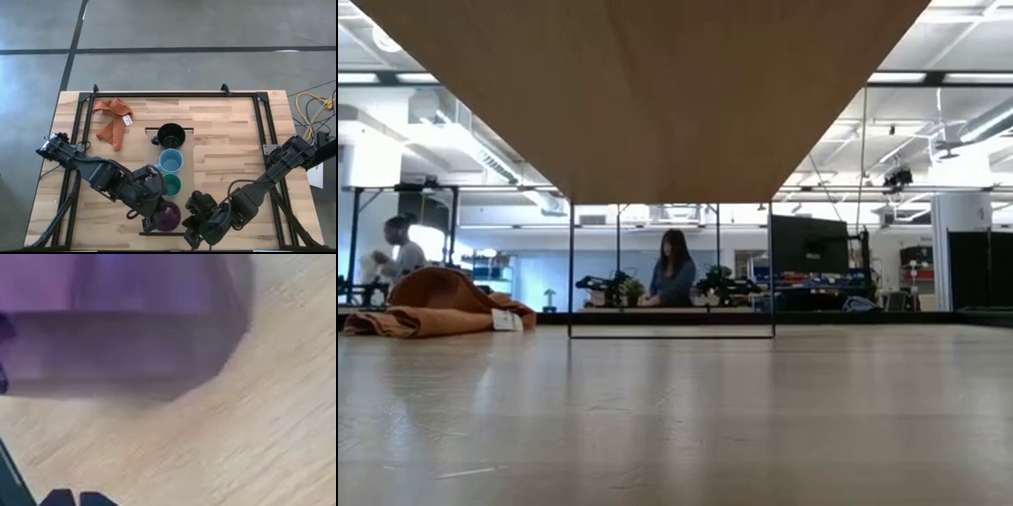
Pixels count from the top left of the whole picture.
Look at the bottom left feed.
### Camera distance of pixel (173, 505)? Answer in centimeters.
about 15.0 centimeters

### Is pixel (138, 436) more distant from the camera than 8 centimeters?
yes

### Judge whether pixel (217, 456) lies more than 31 centimeters away from the camera.
no

### Could you work out the distance between pixel (217, 456) and pixel (146, 485)? Answer in centimeters.
about 2.1 centimeters

### Tell me the distance between the camera and pixel (321, 299). Answer in centimeters.
about 15.4 centimeters

